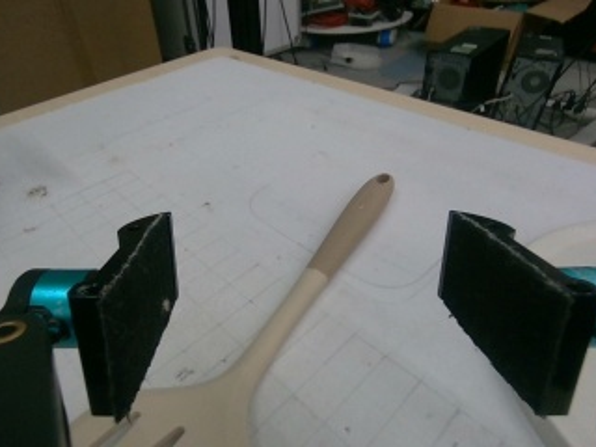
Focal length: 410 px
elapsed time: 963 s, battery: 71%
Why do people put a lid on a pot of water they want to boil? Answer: A lid keeps the heat in, so the water boils faster.
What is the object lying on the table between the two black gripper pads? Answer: It is a beige slotted spatula.
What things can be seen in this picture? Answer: A kitchen utensil, gripper jaws, a white tabletop, black electronic boxes, cardboard and cables.
Of the point at (41, 174) and the point at (82, 45), which is a longer way from the camera? Format: JSON Answer: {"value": "point at (82, 45)"}
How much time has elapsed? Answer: The elapsed time is 963 seconds.
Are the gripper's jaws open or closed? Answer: The gripper's jaws are open.
Out of the point at (81, 64) and the spatula @ (310, 280), which one is the farther away? Format: JSON Answer: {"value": "point at (81, 64)"}
